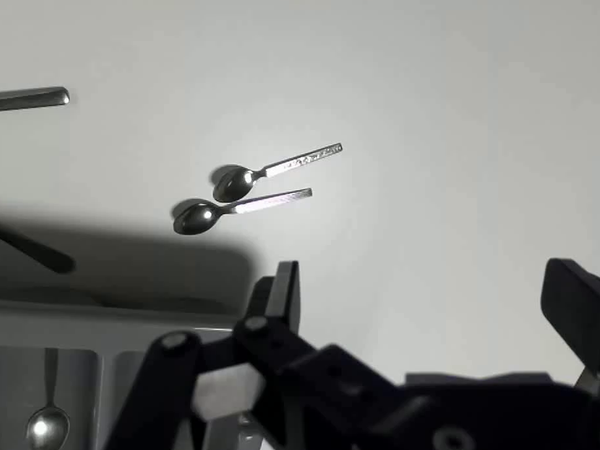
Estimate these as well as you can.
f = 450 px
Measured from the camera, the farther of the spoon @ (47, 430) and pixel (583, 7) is the spoon @ (47, 430).
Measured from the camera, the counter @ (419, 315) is 54.6 cm away.
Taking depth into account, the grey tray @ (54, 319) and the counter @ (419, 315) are 38.7 cm apart.
